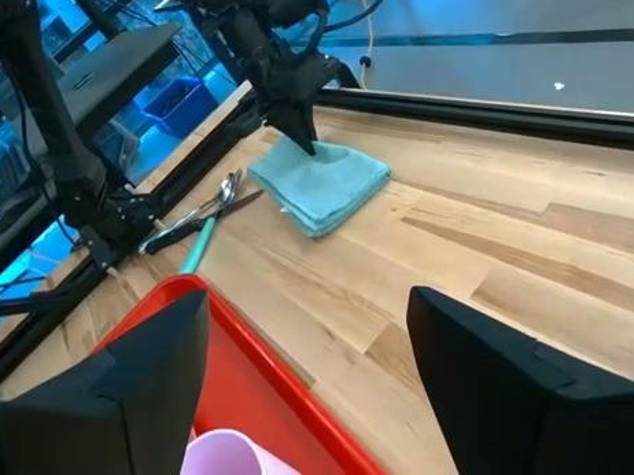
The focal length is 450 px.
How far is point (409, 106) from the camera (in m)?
0.568
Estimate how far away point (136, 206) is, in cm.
75.5
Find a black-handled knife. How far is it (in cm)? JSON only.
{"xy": [192, 227], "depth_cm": 68.0}
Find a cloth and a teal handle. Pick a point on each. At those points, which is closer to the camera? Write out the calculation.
Cloth: at (323, 184), depth ≈ 56.2 cm
Teal handle: at (192, 261), depth ≈ 61.9 cm
Depths: 56.2 < 61.9
Answer: cloth
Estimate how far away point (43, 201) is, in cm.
100.7
